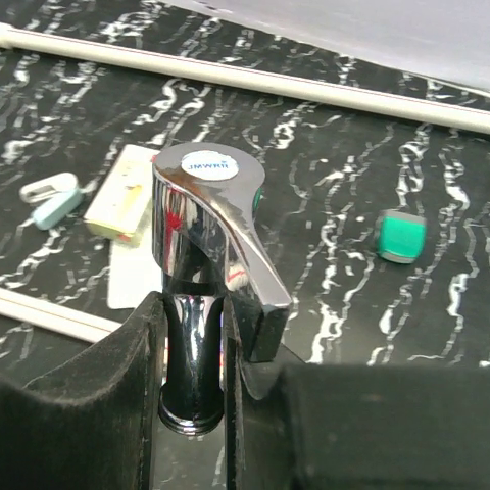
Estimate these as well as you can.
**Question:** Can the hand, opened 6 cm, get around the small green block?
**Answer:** yes

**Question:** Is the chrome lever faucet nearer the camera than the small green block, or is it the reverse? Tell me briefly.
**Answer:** It's the chrome lever faucet.

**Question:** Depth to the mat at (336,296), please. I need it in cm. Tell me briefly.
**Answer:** It's roughly 45.6 cm from the lens.

